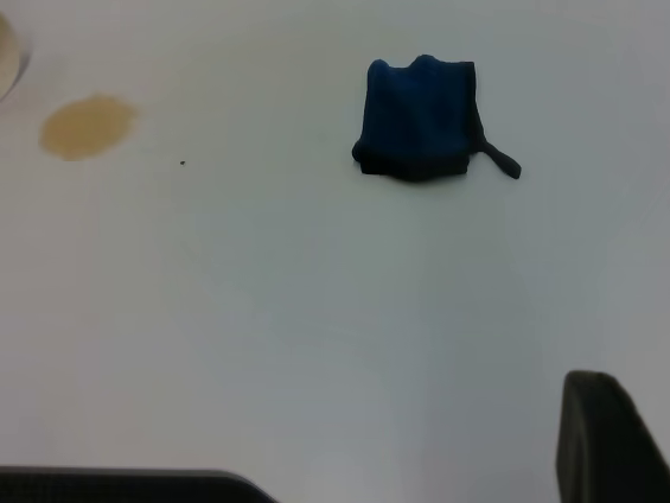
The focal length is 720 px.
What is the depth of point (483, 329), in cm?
50.7
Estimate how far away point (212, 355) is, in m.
0.502
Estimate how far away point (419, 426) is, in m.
0.472
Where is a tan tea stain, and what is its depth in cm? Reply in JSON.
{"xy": [88, 126], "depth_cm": 61.4}
